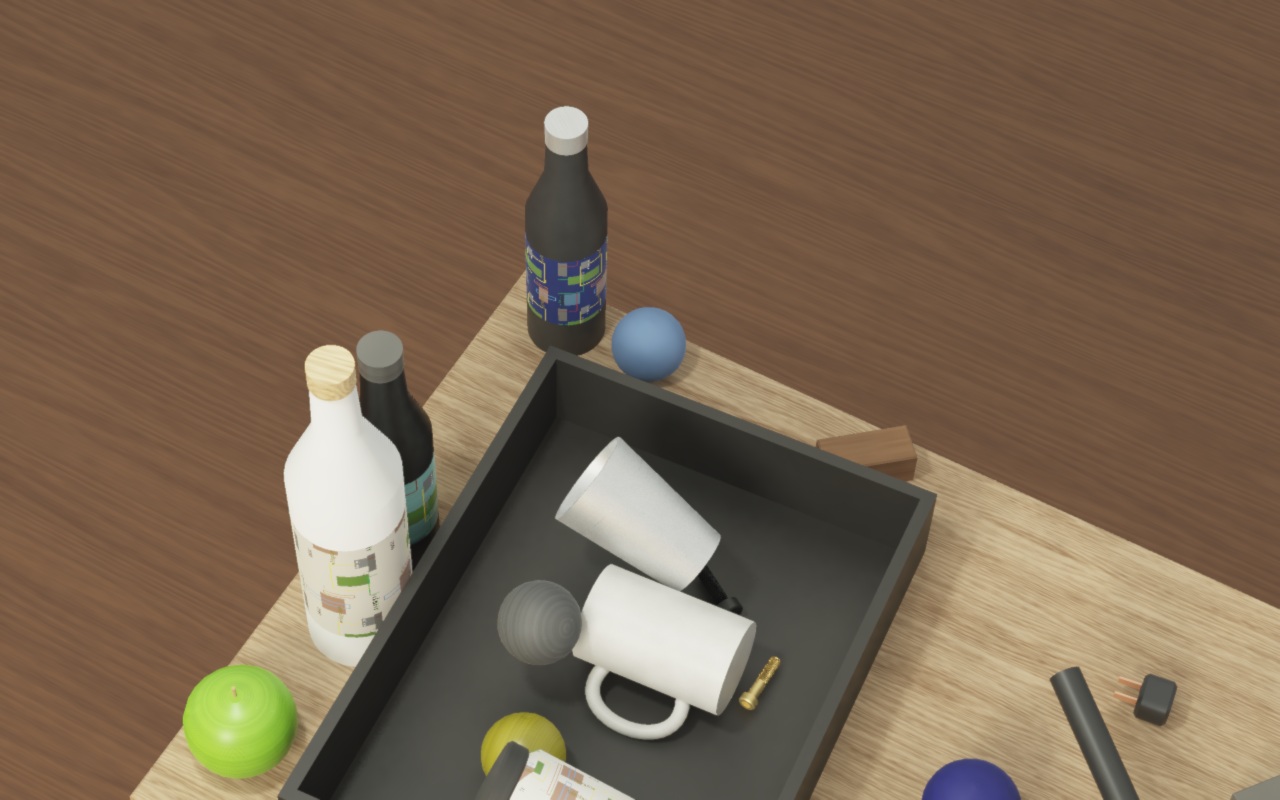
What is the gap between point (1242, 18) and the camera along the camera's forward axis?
3.443m

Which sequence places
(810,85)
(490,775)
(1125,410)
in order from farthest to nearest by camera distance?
1. (810,85)
2. (1125,410)
3. (490,775)

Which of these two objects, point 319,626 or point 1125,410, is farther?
point 1125,410

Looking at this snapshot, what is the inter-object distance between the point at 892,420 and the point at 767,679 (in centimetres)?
132.5

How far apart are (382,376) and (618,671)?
265 millimetres

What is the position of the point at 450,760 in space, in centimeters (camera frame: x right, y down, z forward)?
(-12.8, 24.4, 170.4)

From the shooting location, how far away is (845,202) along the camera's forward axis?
10.606ft

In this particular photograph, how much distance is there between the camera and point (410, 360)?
10.068 feet

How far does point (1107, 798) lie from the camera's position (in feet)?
5.393

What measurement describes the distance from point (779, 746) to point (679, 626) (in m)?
0.114

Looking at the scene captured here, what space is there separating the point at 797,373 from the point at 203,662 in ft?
2.616

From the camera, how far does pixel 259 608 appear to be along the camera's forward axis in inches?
112.54

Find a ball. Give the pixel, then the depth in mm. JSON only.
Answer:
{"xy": [648, 344], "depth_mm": 1855}

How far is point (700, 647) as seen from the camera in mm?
1678

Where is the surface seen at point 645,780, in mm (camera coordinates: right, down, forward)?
(4, 257, 1699)

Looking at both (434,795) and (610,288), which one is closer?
(434,795)

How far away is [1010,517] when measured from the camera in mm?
1834

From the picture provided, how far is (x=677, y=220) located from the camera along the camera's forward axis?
320.9 cm
